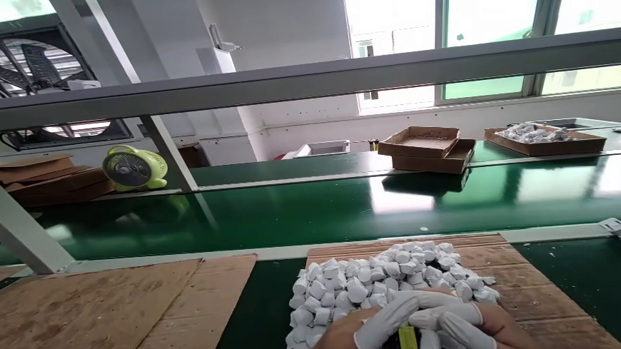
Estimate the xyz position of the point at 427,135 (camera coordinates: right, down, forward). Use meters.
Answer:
(0.586, -0.259, 1.019)

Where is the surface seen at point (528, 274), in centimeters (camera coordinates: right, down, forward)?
(34.4, 20.9, 32.4)

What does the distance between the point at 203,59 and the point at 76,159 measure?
177.6 centimetres

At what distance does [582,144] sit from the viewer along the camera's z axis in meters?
0.685

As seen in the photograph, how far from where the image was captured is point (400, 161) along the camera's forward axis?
82.9 centimetres

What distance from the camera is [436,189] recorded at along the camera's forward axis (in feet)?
2.630

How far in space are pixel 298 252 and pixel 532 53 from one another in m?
0.625

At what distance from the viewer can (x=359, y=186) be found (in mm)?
2503

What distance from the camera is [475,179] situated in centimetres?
224.8

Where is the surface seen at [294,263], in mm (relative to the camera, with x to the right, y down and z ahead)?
(-27, 227, 465)

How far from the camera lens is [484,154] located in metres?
0.934

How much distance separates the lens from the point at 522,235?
39.7 cm

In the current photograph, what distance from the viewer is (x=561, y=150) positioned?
700 mm

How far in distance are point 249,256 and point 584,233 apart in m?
0.676

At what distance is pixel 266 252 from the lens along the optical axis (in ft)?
1.668
